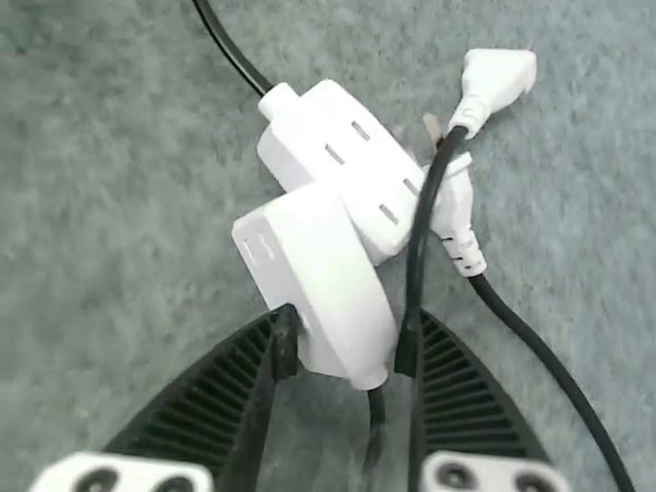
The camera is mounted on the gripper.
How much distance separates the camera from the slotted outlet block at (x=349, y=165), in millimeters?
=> 127 mm
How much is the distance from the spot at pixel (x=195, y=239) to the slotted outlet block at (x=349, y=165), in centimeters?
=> 4.8 cm
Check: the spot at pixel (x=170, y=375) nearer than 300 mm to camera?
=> yep
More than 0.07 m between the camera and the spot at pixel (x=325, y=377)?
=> yep
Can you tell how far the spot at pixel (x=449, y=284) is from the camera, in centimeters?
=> 16.0 cm
